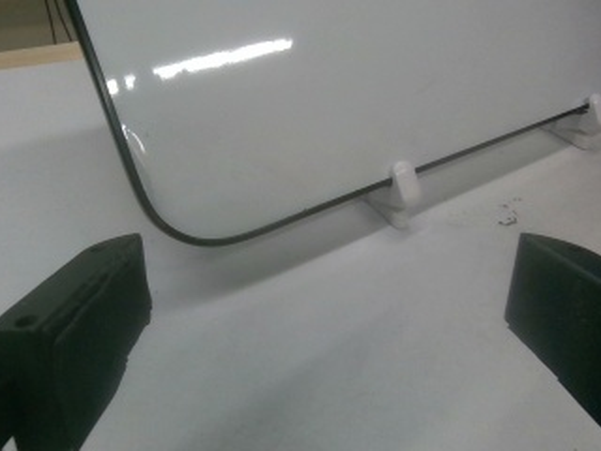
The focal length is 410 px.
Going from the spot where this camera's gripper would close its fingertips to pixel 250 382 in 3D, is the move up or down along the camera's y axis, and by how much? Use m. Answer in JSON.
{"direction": "down", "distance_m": 0.052}

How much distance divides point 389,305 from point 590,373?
112mm

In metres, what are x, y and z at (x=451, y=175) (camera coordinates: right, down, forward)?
(0.093, -0.031, 0.254)

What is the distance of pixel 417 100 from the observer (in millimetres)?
209

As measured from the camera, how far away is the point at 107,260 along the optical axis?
0.260 feet

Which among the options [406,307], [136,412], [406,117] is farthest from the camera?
[406,117]

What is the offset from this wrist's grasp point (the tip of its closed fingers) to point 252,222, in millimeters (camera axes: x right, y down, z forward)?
(-26, -9, 57)

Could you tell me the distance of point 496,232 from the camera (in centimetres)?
22.2

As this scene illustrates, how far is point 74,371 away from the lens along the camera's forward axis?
0.064 metres

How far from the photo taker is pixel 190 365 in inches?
6.19

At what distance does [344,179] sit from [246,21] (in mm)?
79

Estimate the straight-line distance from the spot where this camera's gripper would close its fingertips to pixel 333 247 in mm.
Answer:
92

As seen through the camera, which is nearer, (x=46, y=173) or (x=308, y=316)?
(x=308, y=316)

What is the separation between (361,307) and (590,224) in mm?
148

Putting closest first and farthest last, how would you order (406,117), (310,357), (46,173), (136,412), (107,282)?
(107,282) < (136,412) < (310,357) < (406,117) < (46,173)

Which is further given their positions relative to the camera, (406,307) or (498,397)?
(406,307)

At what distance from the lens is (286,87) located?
0.176 m

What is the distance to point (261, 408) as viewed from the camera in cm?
14.8

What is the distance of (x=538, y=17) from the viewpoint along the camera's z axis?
0.250 meters

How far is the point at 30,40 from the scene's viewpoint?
3.427ft

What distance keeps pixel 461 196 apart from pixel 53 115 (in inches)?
10.47

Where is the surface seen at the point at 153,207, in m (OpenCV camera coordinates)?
(-0.056, -0.007, 0.153)

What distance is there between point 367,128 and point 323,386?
0.117 m

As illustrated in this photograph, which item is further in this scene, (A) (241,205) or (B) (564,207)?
(B) (564,207)

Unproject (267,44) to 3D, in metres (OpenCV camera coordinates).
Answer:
(-0.014, -0.077, 0.172)

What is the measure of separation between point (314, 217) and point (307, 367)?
8.5 centimetres

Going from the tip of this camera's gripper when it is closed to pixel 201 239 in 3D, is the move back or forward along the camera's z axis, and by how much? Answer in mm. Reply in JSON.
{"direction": "forward", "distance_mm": 48}
